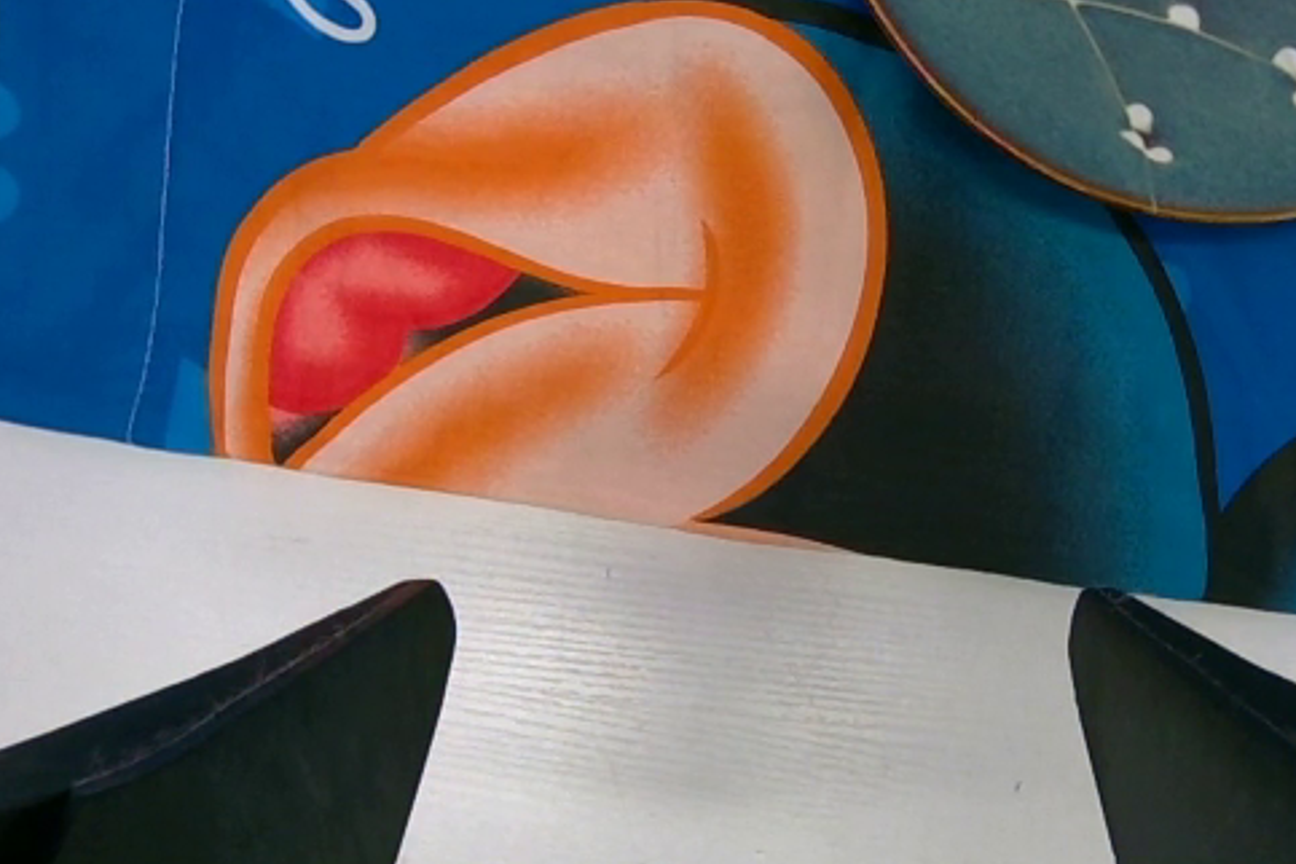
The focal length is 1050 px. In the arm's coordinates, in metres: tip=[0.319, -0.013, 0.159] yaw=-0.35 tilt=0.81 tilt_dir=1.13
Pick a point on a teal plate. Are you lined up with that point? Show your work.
Teal plate: pixel (1235, 25)
Spot straight below the gripper: (734, 509)
Gap right in the image ~ 0.130 m
Gap up in the image ~ 0.130 m
Image right, in the arm's axes = (cos(yaw), sin(yaw)) = (cos(-0.35), sin(-0.35)) = (0.939, -0.343)
Image up, in the arm's axes = (-sin(yaw), cos(yaw)) = (0.343, 0.939)
Move = gap right * image right + gap up * image up = 0.130 * (0.939, -0.343) + 0.130 * (0.343, 0.939) = (0.167, 0.077) m
Target = tip + move = (0.319, -0.013) + (0.167, 0.077) = (0.486, 0.064) m
Distance to move = sqrt(0.167**2 + 0.077**2) = 0.184 m
Lined up (within 0.02 m)? 0.184 >= 0.02, so no
